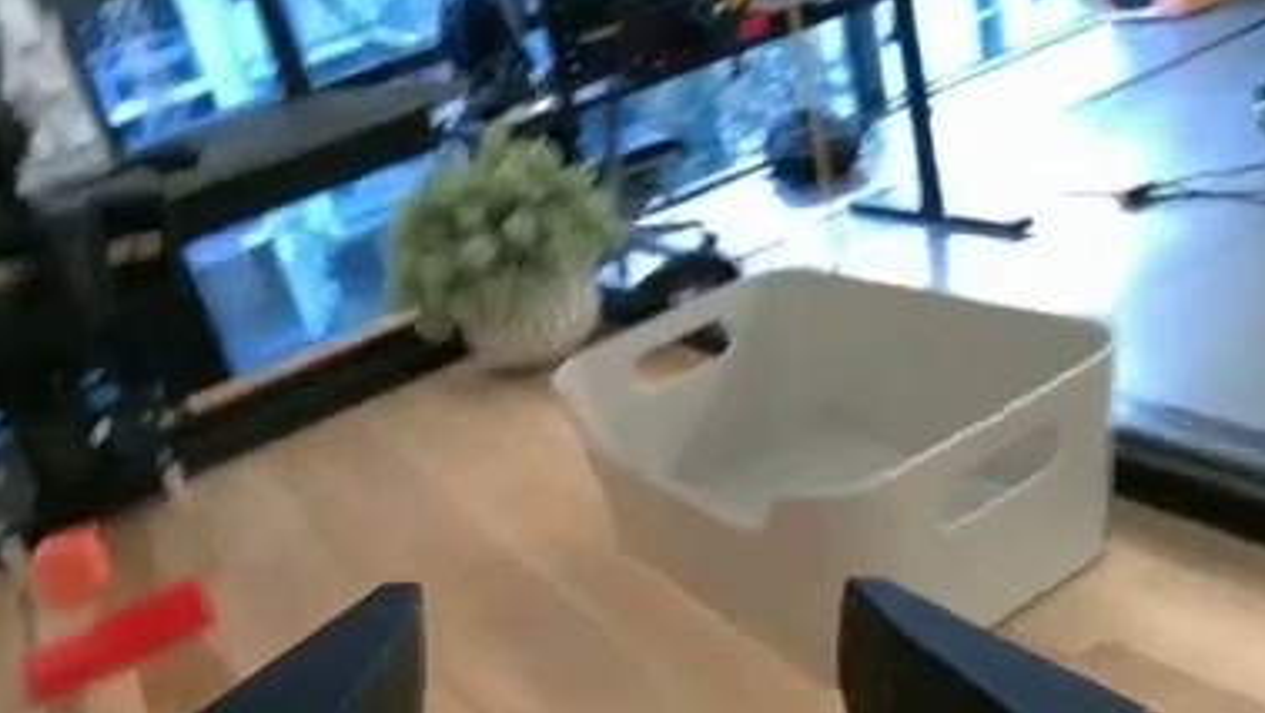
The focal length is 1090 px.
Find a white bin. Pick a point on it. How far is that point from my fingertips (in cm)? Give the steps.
Where the fingertips would meet: at (650, 623), depth ≈ 10.9 cm
White bin: at (824, 436), depth ≈ 52.6 cm
Ahead = object depth - fingertip depth = 52.6 - 10.9 = 41.7 cm
Right of the fingertips ≈ 12.5 cm
Down from the fingertips ≈ -1.9 cm
Straight-line distance = √(ahead² + right² + down²) = √(41.7² + 12.5² + (-1.9)²) = 43.6 cm
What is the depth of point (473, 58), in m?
2.578
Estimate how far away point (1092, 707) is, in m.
0.077
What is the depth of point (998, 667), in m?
0.084
